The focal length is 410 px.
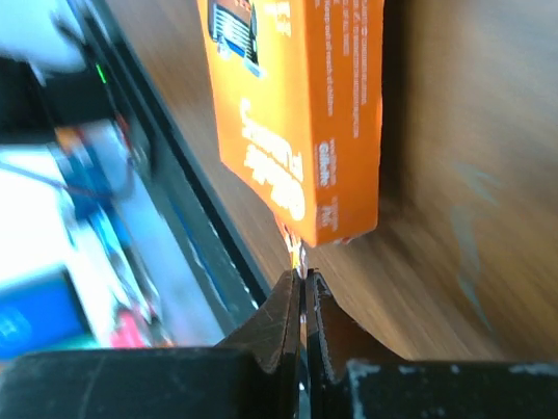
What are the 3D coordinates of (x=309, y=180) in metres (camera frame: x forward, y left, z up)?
(0.120, -0.009, 0.008)

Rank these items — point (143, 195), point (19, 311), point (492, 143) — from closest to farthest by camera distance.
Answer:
point (492, 143)
point (143, 195)
point (19, 311)

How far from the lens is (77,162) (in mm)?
744

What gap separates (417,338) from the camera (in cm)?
15.9

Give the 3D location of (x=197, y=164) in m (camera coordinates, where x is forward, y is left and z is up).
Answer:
(0.329, 0.063, 0.035)

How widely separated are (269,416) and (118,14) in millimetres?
409

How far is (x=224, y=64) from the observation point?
162 mm

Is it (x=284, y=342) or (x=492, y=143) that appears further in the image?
(x=492, y=143)

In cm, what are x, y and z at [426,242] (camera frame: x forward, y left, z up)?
(13.9, -5.1, -1.2)

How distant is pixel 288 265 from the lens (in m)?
0.24

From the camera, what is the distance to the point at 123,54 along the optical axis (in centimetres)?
40.3

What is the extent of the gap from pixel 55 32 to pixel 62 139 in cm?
35.5

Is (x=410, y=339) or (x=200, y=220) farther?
(x=200, y=220)

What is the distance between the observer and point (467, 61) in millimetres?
106

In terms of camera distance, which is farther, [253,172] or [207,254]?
[207,254]

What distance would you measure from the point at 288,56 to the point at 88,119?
1.208ft

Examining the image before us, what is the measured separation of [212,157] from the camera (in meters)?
0.30

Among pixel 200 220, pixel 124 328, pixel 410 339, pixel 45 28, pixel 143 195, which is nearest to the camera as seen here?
pixel 410 339

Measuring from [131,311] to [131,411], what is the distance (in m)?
0.80

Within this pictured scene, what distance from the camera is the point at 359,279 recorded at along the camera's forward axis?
0.18 m

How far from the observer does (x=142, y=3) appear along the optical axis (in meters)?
0.32

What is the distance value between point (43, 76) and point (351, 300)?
0.37 metres

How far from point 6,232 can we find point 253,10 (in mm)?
1827
